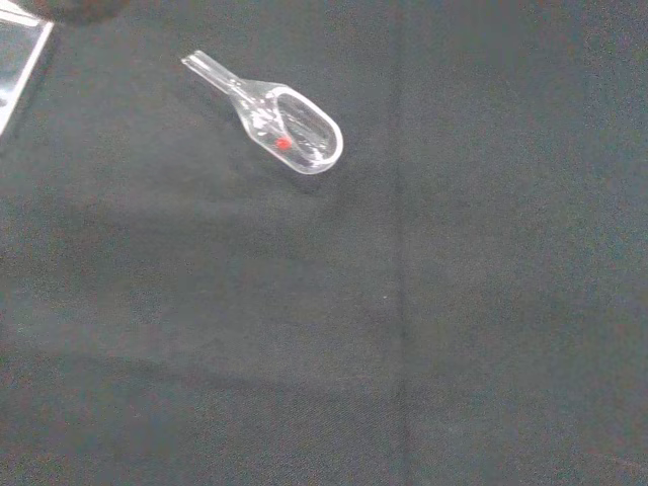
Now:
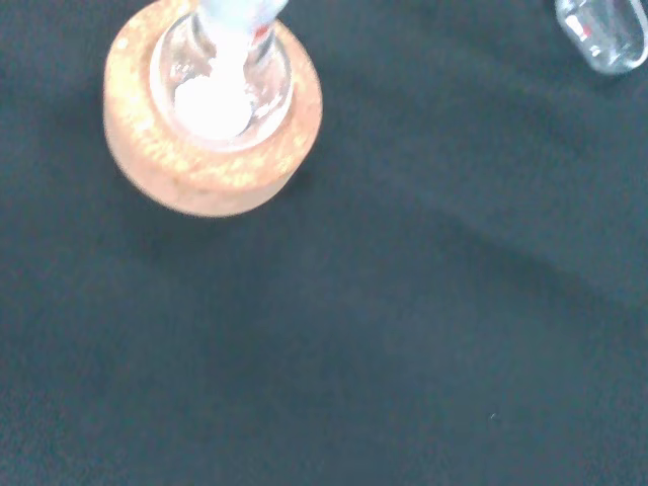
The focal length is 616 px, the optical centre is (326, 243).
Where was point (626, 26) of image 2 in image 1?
[316, 131]
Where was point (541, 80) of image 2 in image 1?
[239, 201]
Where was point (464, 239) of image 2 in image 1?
[159, 388]
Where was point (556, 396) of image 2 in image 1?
out of view
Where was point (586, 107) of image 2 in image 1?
[294, 213]
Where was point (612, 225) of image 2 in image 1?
[336, 322]
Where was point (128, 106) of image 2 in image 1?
out of view
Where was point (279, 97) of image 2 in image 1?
out of view
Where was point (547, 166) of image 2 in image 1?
[254, 284]
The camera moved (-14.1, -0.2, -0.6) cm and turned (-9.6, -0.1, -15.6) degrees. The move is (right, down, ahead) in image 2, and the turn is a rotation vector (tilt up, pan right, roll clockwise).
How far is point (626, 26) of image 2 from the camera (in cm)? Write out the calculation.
Match in image 1: (316, 131)
Lens distortion: small
With the camera's turn undone = (316, 131) rotated by (9.6, 0.1, 15.6) degrees = (363, 23)
Parallax in x = 363 - 626 = -263 px
Pixels from centre = 363 - 326 = 37 px
Depth = (focal length * move right - pixels from centre * move ahead) / parallax = (616 * (-14.1) - 37 * (-0.6)) / (-263) = (-8685.6 - (-22.2)) / (-263) = -8663.4 / (-263) = 32.9 cm
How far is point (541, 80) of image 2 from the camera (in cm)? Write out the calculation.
Match in image 1: (239, 201)
Lens distortion: small
With the camera's turn undone = (239, 201) rotated by (9.6, 0.1, 15.6) degrees = (267, 74)
Parallax in x = 267 - 541 = -274 px
Pixels from centre = 267 - 326 = -59 px
Depth = (focal length * move right - pixels from centre * move ahead) / parallax = (616 * (-14.1) - (-59) * (-0.6)) / (-274) = (-8685.6 - 35.4) / (-274) = -8721 / (-274) = 31.8 cm
